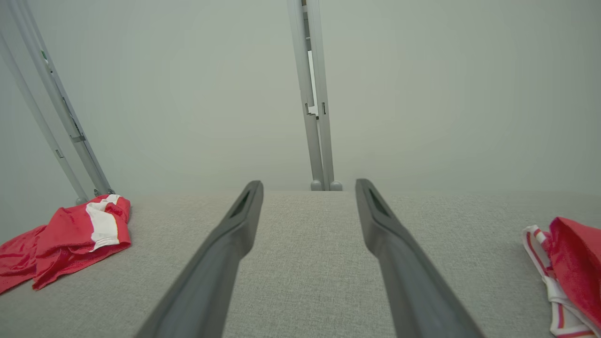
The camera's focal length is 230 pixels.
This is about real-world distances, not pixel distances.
**Question:** How far is it from the spot at column 189, row 308 over to the spot at column 71, row 13? Tell me briefly.
**Answer:** approx 47.6 in

**Question:** How far is it from the spot at column 62, row 214 over to the spot at column 194, row 128? Tell me briefly.
**Answer:** approx 19.4 in

**Question:** How far is it from the spot at column 467, row 250 over to the spot at column 284, row 36? Tell me briefly.
**Answer:** approx 25.9 in

**Question:** The spot at column 189, row 308 vs the spot at column 284, row 36, which is nearer the lens? Tell me briefly.
**Answer:** The spot at column 189, row 308 is nearer.

**Question:** Is the spot at column 71, row 13 more in the foreground than the spot at column 62, row 214? Answer yes or no.
**Answer:** No

